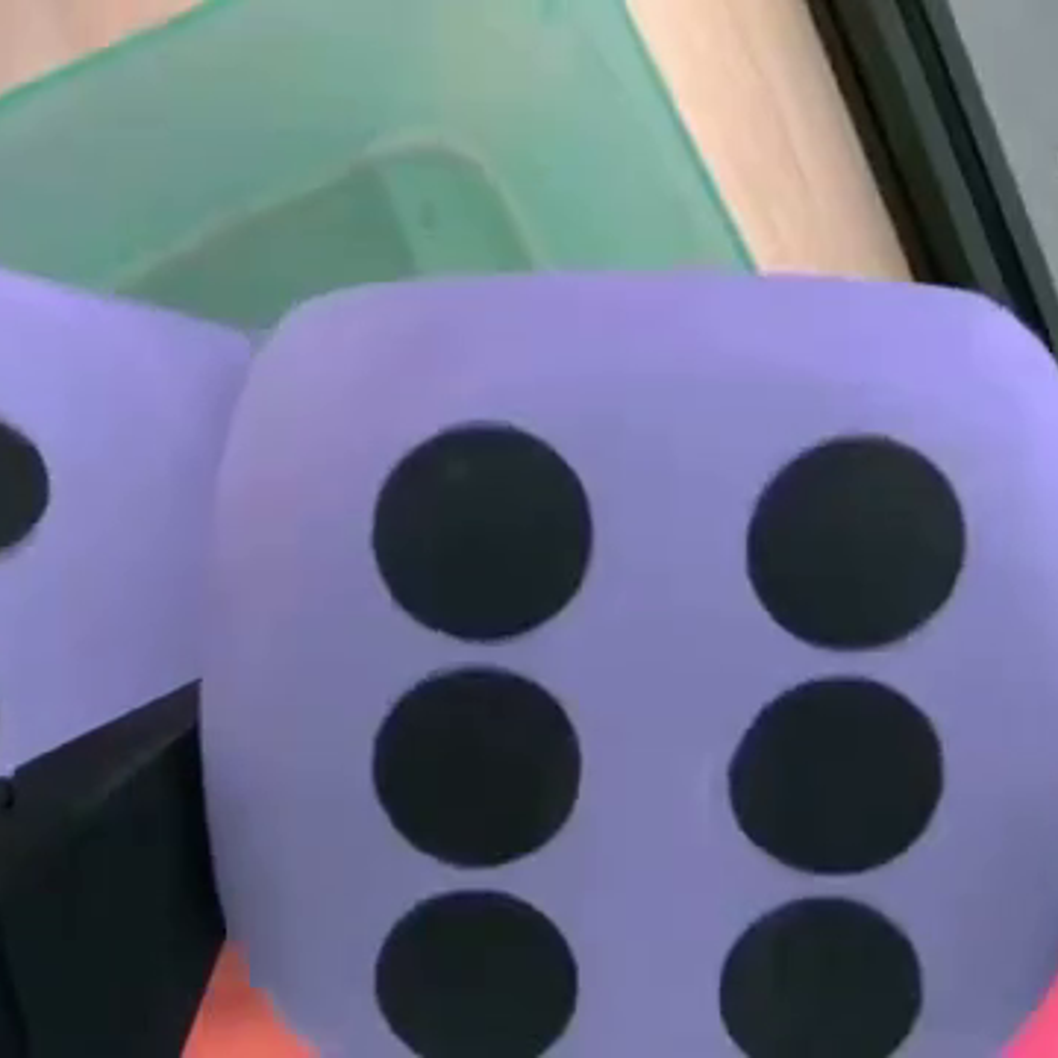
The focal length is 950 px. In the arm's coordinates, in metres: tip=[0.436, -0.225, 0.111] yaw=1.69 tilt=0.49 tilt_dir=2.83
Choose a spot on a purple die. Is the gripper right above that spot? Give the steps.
Purple die: pixel (665, 692)
Going straight down, the gripper lands at: (631, 696)
Error right in the picture ≈ -0.008 m (measured parallel to the ground, though from here the point appears right of the landing spot)
Error up in the picture ≈ 0.003 m
Picture right, in the arm's axes = (cos(yaw), sin(yaw)) = (cos(1.69), sin(1.69)) = (-0.119, 0.993)
Picture up, in the arm's axes = (-sin(yaw), cos(yaw)) = (-0.993, -0.119)
Move = error right · picture right + error up · picture up = -0.008 · (-0.119, 0.993) + 0.003 · (-0.993, -0.119) = (-0.002, -0.008) m
New position = tip + move = (0.436, -0.225) + (-0.002, -0.008) = (0.434, -0.233) m
Length of the move = √((-0.002)² + (-0.008)²) = 0.008 m
Lined up (within 0.02 m)? 0.008 < 0.02, so yes
